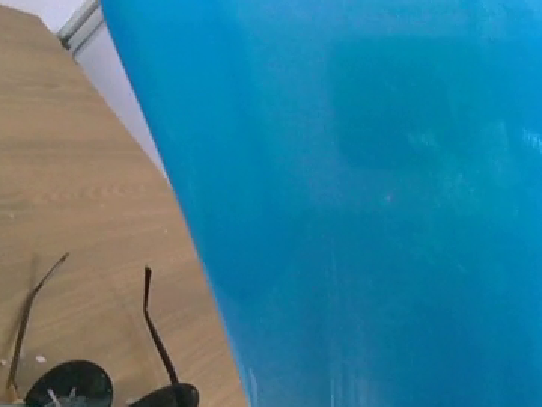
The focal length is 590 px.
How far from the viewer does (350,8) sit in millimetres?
52

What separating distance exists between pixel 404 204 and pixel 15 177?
55.4 cm

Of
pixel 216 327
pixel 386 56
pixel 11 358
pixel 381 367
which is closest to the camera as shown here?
pixel 386 56

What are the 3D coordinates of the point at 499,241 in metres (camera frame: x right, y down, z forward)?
(0.025, 0.004, 0.061)

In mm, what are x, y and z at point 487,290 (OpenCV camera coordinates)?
(25, 10, 66)

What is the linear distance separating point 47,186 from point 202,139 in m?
0.561

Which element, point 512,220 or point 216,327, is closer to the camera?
point 512,220

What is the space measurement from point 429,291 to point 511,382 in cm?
2.1

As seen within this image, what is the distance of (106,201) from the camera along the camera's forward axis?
0.646 m

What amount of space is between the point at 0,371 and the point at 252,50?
0.411m

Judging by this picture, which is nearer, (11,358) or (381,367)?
(381,367)

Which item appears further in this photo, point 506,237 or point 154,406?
point 154,406

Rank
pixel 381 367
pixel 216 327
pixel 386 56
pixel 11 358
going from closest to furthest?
pixel 386 56
pixel 381 367
pixel 11 358
pixel 216 327

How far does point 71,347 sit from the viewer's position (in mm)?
467

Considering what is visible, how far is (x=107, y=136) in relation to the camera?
0.748m

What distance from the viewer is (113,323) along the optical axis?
520 mm

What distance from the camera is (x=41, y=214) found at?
550 mm

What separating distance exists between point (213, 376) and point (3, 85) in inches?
14.70

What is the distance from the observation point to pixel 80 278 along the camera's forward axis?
1.737 feet

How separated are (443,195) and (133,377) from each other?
0.473m

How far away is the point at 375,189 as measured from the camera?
6.1 cm

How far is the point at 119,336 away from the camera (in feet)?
1.692

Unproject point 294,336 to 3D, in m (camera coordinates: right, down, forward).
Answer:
(0.003, 0.018, 0.079)
